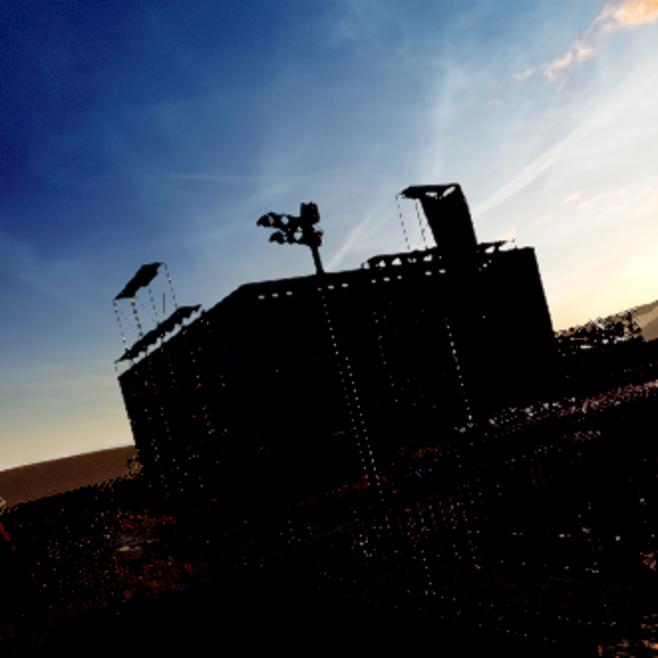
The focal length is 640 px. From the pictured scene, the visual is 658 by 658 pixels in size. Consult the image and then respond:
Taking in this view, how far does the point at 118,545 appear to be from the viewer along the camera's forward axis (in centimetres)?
3015

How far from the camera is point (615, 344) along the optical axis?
52205 millimetres

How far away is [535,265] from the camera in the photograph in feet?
161

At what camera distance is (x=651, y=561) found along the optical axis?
29.7 m

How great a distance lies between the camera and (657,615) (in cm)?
893

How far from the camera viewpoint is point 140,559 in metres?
24.4

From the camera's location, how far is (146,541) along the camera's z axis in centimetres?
2874
